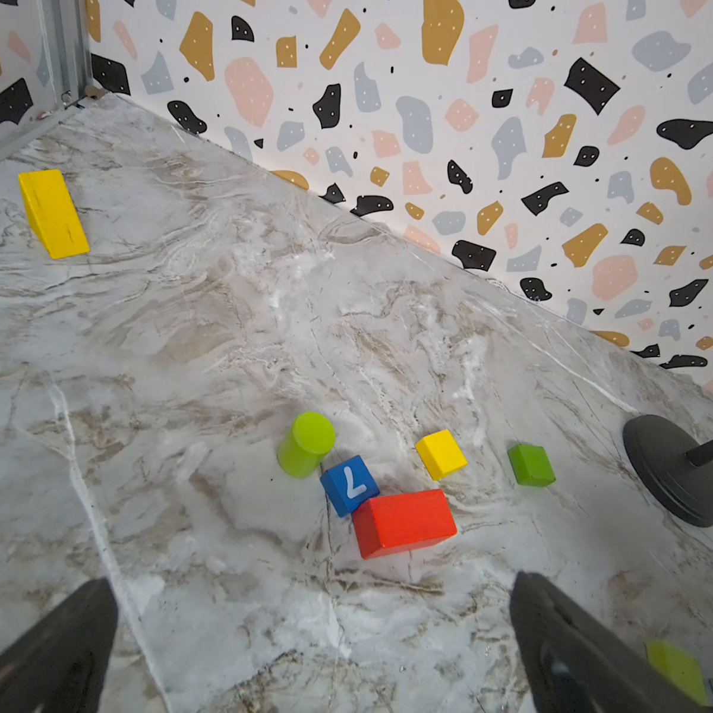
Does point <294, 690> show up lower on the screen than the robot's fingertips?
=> Yes.
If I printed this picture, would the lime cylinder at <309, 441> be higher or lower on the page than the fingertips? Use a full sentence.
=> In the picture, the lime cylinder at <309, 441> appears higher than the fingertips.
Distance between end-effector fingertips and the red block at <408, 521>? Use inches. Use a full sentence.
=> From the end effector fingertips to the red block at <408, 521> it is 7.1 inches.
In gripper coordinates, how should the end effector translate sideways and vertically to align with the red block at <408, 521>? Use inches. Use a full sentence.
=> In gripper coordinates, pointing the fingers straight at the red block at <408, 521> calls for a shift of 2.4 inches to the right and 4.3 inches down.
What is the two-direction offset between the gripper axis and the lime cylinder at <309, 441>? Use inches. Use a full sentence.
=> To center the lime cylinder at <309, 441> on the tool axis, the gripper moves 0.1 inches to the left and 2.5 inches down.
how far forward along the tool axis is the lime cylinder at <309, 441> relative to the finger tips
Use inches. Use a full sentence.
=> For the fingertips to be even with the lime cylinder at <309, 441>, the arm must advance 6.0 inches.
